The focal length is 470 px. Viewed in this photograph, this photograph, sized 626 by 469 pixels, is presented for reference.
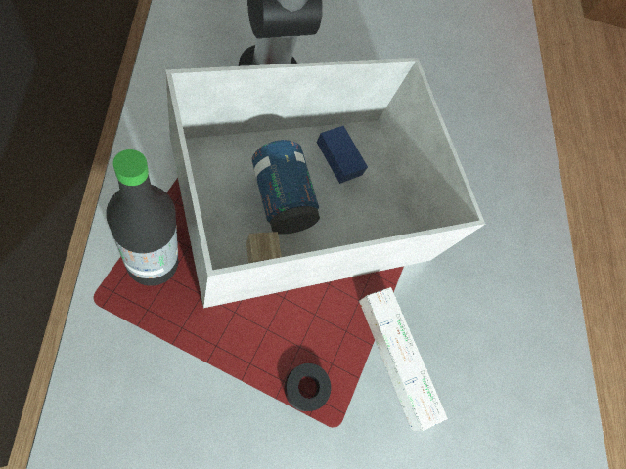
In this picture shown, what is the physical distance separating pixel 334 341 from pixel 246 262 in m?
0.19

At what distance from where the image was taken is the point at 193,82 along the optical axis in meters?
0.67

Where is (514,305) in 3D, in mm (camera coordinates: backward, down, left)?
(-837, 127, -361)

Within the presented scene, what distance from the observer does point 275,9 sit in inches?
27.07

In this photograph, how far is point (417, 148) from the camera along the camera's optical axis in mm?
798

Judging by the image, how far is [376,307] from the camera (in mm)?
730

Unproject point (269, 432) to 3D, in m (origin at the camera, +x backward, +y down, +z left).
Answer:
(-0.662, 0.281, 0.062)

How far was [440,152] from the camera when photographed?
2.419 ft

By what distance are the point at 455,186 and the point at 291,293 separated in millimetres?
305

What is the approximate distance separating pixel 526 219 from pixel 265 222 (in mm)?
519

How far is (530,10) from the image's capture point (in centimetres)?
116.0

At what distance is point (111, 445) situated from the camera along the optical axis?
2.001 feet

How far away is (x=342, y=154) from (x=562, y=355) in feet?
1.73

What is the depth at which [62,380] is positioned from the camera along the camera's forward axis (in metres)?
0.62

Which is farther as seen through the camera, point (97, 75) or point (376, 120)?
point (97, 75)

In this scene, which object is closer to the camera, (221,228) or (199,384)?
(199,384)

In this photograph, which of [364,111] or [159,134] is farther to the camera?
[364,111]
